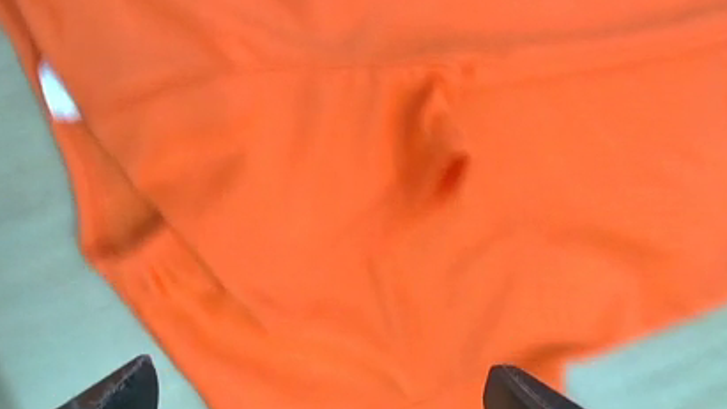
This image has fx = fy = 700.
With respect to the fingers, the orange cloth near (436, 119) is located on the right.
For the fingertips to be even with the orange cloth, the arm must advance 216 mm.
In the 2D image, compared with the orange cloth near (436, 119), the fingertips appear lower.
